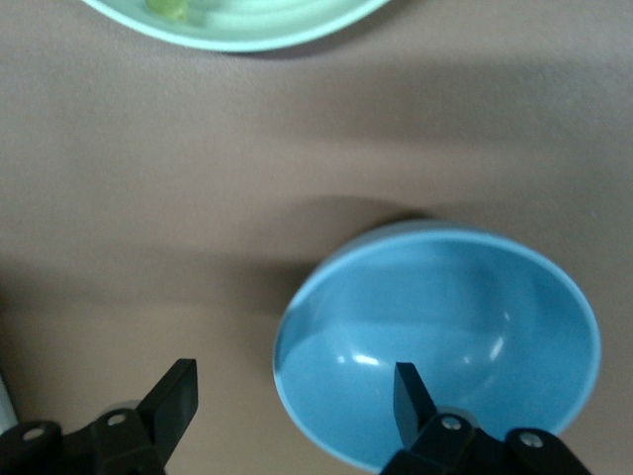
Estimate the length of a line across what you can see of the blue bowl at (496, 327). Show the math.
Physical size ≈ 13.1 cm
Edges: (274, 370), (588, 305)
Apparent size = sqrt((588 - 274)^2 + (370 - 305)^2) = 321 px
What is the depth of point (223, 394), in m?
0.251
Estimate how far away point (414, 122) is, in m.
0.173
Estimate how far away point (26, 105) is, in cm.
18.1
